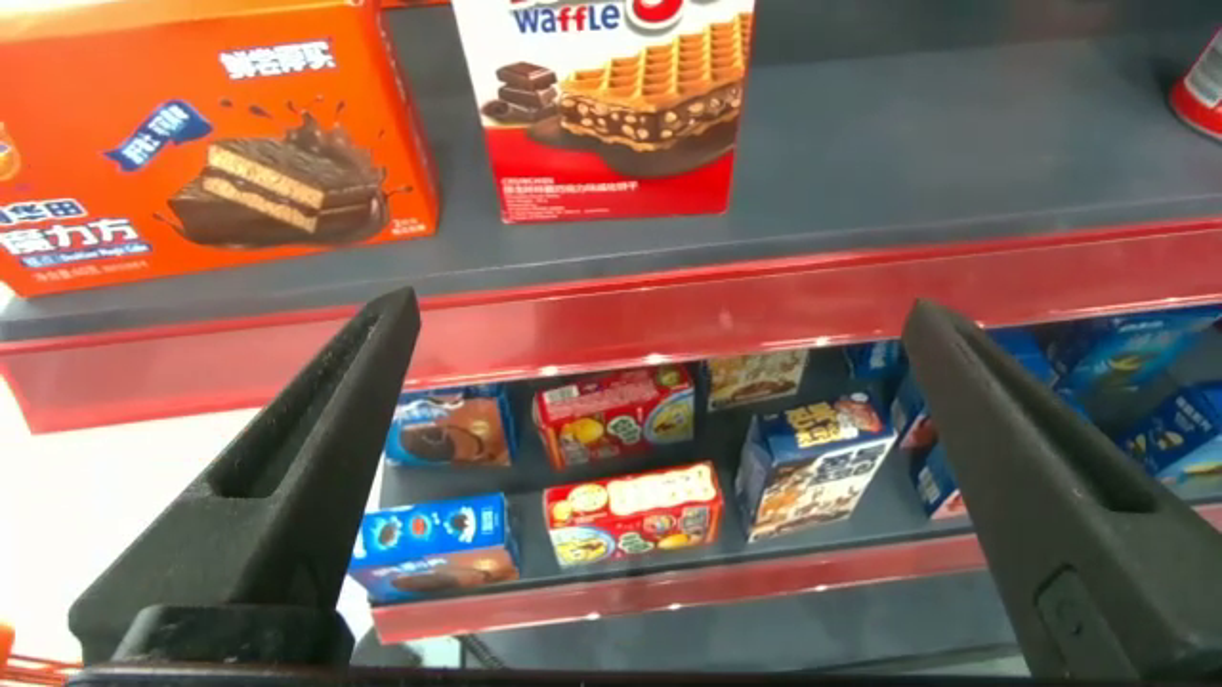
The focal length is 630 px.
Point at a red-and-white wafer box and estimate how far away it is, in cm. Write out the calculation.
Pixel: (611, 96)
Endpoints: (482, 111), (739, 111)
Size in pixels = 739 − 482 = 257 px
Actual size ≈ 9.3 cm
Depth = focal length × actual size / size in pixels = 630 × 9.3 / 257 = 22.8 cm
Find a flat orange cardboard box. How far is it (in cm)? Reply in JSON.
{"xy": [191, 142], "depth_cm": 21.6}
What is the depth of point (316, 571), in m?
0.084
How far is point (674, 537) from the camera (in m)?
0.558
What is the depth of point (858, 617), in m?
0.824
